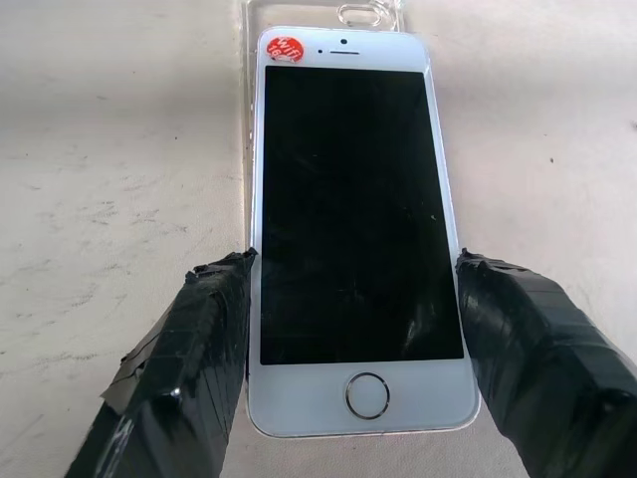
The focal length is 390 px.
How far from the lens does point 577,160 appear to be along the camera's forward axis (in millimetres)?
140

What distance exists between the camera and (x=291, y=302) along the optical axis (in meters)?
0.10

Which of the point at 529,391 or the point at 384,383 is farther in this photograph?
the point at 384,383

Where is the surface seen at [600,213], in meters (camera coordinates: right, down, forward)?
(0.099, -0.009, 0.133)

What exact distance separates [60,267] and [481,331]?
109 millimetres

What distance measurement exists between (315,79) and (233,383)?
0.310 ft

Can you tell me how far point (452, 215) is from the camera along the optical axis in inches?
4.43

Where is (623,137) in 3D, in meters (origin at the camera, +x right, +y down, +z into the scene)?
(0.117, -0.038, 0.146)

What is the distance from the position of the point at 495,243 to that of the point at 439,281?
3.3 centimetres

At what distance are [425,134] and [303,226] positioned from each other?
0.05 meters

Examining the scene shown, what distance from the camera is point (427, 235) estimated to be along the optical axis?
0.355 feet

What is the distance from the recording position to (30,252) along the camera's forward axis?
108 mm

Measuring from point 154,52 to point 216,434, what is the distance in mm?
124

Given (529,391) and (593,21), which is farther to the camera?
(593,21)

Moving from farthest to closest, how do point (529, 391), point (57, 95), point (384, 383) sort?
1. point (57, 95)
2. point (384, 383)
3. point (529, 391)

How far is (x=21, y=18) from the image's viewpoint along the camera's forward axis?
13.2 centimetres

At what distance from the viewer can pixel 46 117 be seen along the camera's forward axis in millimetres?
122

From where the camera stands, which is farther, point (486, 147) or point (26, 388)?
point (486, 147)

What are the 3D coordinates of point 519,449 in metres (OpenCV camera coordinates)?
(0.037, 0.038, 0.070)

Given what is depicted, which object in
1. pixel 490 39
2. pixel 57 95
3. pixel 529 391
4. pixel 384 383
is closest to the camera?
pixel 529 391

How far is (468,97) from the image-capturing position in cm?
14.2

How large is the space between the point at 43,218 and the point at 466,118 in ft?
0.46

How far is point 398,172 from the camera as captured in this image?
11.5 cm
